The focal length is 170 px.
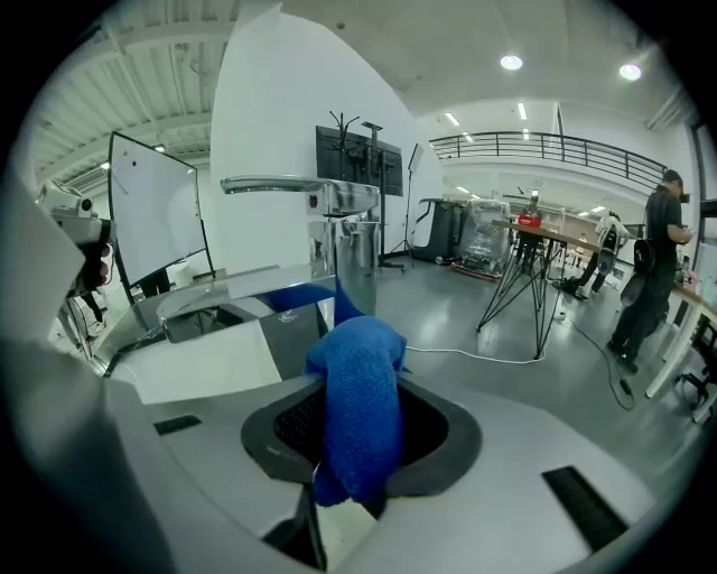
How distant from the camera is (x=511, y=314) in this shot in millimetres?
1235

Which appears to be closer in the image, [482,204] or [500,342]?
[500,342]

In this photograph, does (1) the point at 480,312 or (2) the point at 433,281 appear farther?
(2) the point at 433,281

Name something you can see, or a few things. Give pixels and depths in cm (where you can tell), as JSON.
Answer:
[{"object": "upright chrome faucet", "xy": [342, 252]}, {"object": "fluffy blue cloth", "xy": [359, 398], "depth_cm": 7.2}]

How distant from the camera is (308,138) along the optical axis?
53.09 inches

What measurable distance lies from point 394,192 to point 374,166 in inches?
17.91

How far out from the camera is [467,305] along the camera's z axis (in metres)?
1.406

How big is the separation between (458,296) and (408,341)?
0.915m

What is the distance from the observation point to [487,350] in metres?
0.897

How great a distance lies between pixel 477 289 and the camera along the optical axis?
1709 millimetres

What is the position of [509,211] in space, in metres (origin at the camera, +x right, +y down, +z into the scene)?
(1.871, -1.008, 1.636)

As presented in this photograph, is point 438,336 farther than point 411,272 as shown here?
No

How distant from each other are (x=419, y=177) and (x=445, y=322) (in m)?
2.708

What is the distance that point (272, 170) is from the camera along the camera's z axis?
1.292 metres

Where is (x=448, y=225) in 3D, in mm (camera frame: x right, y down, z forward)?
(1334, -996, 2356)

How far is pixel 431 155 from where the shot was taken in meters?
2.711

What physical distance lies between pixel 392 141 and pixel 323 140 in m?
1.260

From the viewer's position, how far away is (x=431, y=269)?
235.8 centimetres
